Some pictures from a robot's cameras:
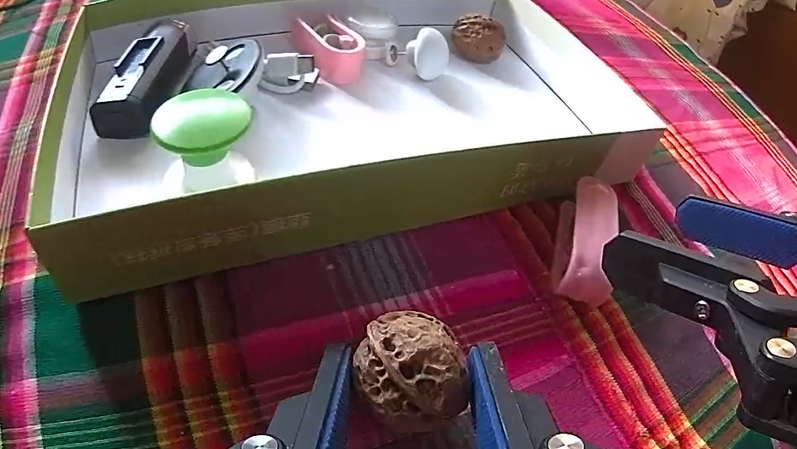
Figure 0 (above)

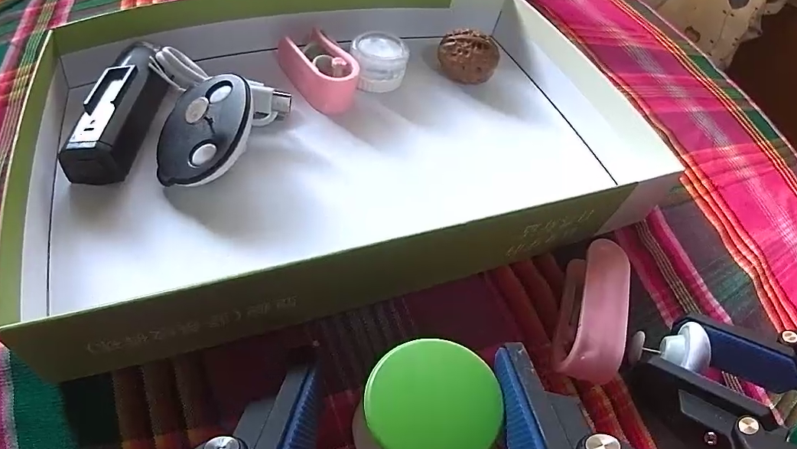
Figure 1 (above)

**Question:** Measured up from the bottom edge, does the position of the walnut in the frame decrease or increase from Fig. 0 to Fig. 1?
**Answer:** increase

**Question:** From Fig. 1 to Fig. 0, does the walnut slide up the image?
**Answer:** no

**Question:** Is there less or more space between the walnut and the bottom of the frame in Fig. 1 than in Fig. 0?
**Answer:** more

